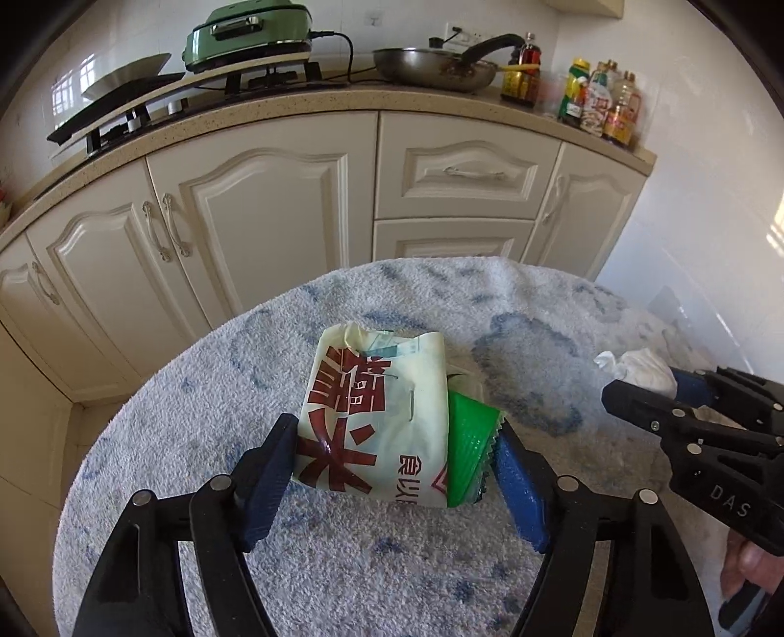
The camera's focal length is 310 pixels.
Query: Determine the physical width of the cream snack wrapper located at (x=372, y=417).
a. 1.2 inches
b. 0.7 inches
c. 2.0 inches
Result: c.
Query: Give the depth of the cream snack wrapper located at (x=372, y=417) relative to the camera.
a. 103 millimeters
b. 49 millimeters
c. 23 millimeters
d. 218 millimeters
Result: a.
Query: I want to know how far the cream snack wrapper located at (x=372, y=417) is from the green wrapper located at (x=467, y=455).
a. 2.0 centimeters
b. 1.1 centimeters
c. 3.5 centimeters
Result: c.
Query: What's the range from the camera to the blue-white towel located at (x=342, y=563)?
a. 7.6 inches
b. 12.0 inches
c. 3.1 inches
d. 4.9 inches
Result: c.
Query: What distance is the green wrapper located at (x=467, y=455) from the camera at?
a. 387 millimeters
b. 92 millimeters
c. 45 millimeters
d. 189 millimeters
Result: b.
